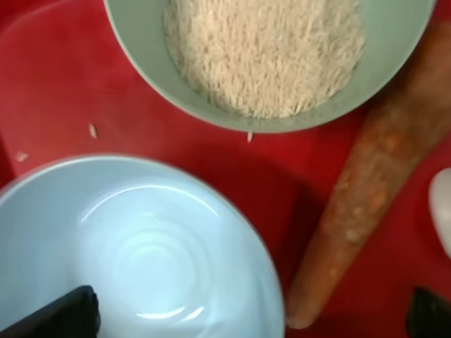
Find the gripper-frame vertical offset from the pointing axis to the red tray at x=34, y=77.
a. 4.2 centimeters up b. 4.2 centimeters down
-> a
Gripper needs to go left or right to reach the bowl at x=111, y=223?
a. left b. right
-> a
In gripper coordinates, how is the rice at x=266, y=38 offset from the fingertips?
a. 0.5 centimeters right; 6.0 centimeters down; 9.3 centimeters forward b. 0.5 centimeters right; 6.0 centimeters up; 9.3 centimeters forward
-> b
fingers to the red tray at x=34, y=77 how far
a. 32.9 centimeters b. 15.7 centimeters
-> b
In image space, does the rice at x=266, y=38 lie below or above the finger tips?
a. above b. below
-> a
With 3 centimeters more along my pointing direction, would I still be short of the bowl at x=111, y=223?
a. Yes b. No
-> a
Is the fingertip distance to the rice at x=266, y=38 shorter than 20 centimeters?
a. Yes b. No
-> a
